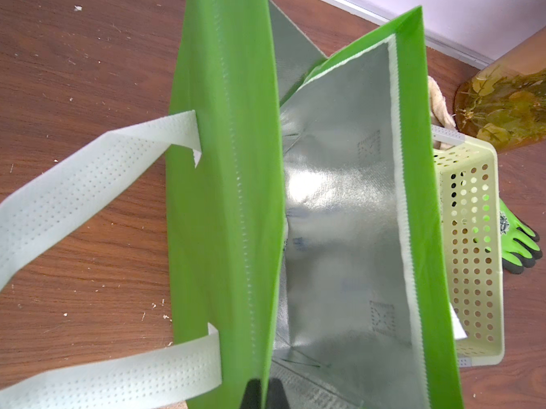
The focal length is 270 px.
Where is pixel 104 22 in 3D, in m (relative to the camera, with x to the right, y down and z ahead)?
(-0.208, -0.208, 0.341)

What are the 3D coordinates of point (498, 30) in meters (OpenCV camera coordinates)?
(0.406, -0.294, 0.549)

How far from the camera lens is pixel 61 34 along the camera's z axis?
0.320 meters

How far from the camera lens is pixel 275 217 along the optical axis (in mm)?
87

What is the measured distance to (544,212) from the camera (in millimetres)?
634

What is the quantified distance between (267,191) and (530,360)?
29.14 inches

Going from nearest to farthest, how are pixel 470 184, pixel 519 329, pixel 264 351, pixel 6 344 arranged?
1. pixel 264 351
2. pixel 6 344
3. pixel 470 184
4. pixel 519 329

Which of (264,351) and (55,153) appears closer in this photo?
(264,351)

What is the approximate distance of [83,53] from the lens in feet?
1.068

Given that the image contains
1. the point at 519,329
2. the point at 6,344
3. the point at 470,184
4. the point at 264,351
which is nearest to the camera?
the point at 264,351

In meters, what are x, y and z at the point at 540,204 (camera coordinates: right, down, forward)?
(0.577, 0.002, 0.632)

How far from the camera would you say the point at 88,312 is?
27.8 cm

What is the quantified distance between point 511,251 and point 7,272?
672 millimetres

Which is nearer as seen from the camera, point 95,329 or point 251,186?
point 251,186

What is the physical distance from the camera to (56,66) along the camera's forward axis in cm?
31.1

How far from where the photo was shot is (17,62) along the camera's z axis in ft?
0.975

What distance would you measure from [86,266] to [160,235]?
83mm

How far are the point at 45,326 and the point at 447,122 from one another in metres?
0.638

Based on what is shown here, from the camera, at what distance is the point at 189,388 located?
107 mm

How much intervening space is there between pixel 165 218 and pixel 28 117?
17.7cm

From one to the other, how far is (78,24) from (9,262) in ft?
1.154

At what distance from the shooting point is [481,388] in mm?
483

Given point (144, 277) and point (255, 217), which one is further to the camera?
point (144, 277)
